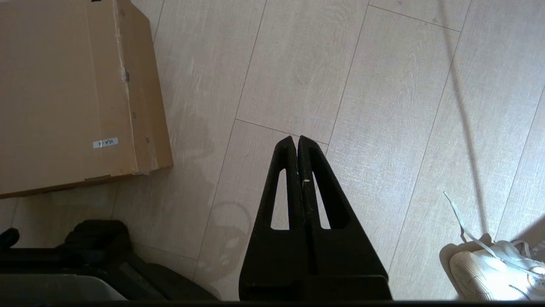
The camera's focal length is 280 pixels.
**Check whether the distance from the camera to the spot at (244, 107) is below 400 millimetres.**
no

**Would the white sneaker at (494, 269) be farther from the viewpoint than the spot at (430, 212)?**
no

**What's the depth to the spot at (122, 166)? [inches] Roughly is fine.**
Around 17 inches.

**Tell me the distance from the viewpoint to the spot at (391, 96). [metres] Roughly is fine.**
I'd estimate 0.57 metres.

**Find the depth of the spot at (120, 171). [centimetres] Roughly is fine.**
It's 42 centimetres away.

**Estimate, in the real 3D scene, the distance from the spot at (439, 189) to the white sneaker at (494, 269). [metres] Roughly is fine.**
It comes to 0.17 metres.

